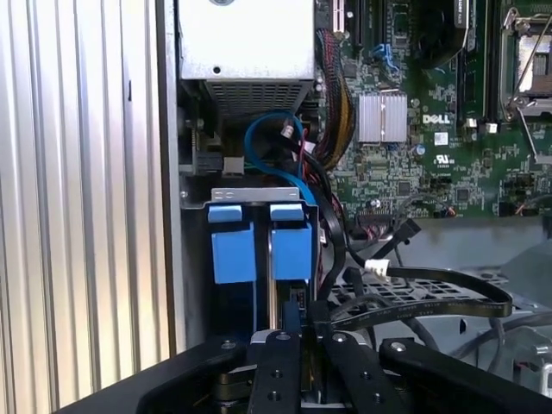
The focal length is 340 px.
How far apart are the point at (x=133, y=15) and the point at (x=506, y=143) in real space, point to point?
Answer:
Roughly 37 cm.
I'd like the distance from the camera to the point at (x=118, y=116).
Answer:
Roughly 31 cm.
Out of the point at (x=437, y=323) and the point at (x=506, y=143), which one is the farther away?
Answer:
The point at (x=506, y=143).
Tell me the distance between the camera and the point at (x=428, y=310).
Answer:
Roughly 19 cm.
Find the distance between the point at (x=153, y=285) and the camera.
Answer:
Roughly 32 cm.
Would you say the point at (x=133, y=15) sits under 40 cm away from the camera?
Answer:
Yes.
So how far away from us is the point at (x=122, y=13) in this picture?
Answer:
Roughly 31 cm.
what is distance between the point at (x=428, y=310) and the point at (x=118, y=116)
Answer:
Roughly 30 cm.
